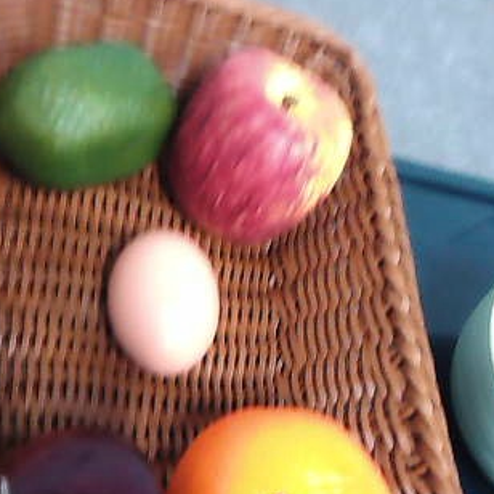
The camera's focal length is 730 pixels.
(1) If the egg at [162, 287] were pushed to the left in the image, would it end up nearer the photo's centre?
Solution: no
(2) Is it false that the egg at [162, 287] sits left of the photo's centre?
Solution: no
